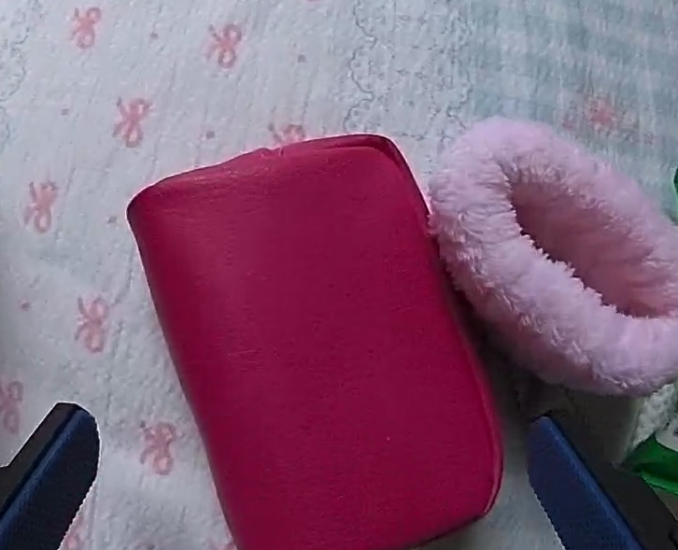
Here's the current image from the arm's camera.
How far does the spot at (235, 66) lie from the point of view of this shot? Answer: 16.6cm
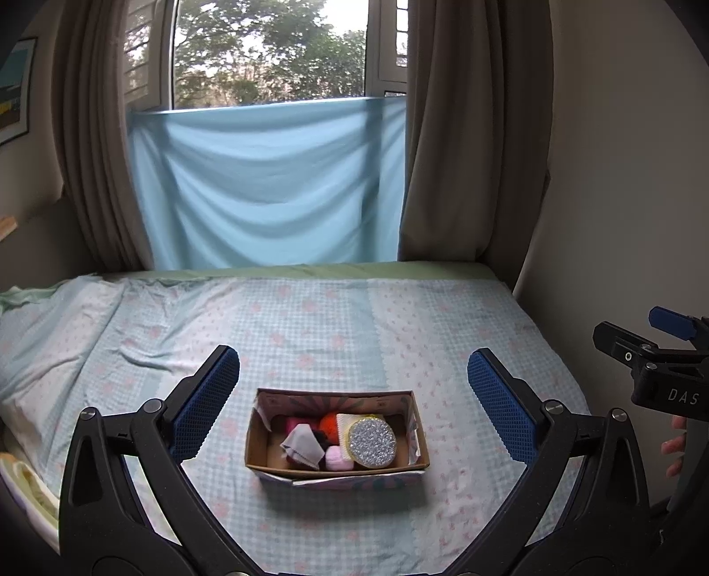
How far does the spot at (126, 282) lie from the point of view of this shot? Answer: 85.6cm
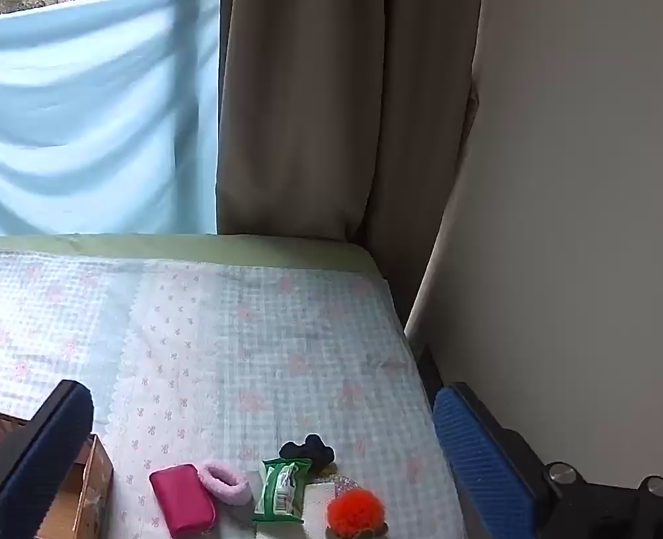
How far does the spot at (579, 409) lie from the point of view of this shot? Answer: 51.0cm
